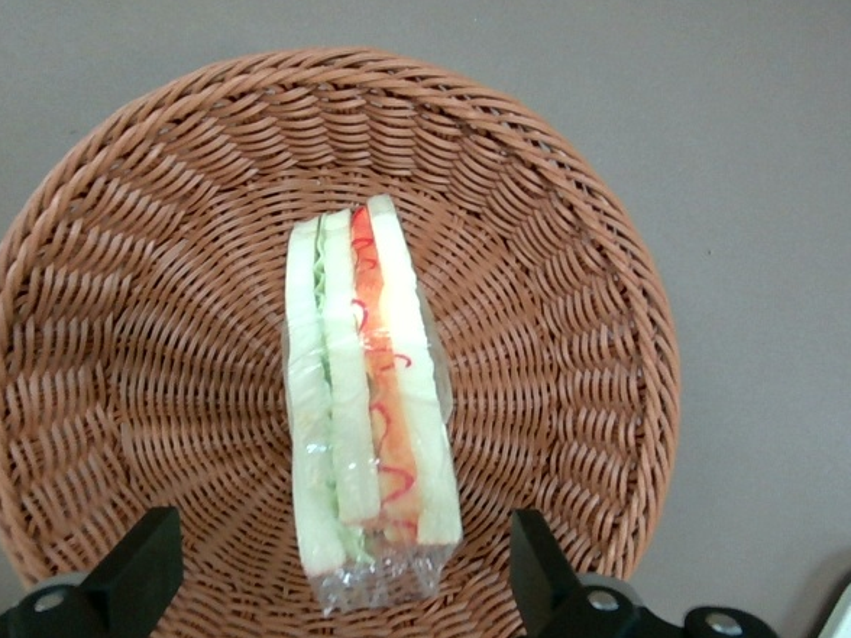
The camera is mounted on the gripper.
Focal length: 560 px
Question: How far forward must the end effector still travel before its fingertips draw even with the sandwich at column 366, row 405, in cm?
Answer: 0.6 cm

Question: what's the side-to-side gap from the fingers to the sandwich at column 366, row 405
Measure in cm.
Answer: 0.5 cm to the right

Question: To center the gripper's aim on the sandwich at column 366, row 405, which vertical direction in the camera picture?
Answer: up

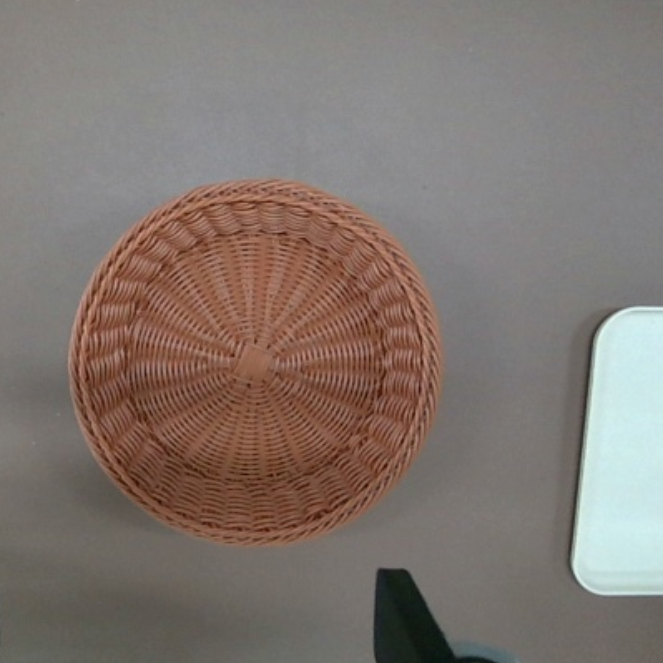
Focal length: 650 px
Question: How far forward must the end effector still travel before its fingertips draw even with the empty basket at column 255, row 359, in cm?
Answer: 39.3 cm

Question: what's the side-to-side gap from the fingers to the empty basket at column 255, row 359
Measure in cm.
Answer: 2.8 cm to the right

